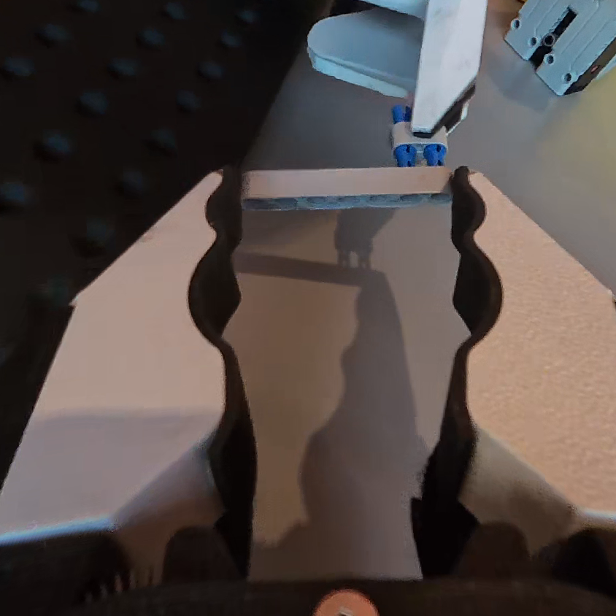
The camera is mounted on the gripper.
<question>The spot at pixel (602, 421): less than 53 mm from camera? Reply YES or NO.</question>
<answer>NO</answer>
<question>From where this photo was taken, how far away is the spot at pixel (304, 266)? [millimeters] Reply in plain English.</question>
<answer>Close to 209 mm.</answer>
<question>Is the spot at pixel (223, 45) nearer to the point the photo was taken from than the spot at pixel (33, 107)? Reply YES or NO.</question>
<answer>NO</answer>
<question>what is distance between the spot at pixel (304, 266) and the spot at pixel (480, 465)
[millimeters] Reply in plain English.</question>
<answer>Straight line: 142 mm.</answer>
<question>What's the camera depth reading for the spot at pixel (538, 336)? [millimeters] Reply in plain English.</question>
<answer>The depth is 84 mm.</answer>
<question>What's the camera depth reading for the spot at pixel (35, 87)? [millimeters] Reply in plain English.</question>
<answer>It's roughly 179 mm from the lens.</answer>
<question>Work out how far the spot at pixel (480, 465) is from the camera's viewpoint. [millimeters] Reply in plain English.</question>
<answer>Close to 73 mm.</answer>
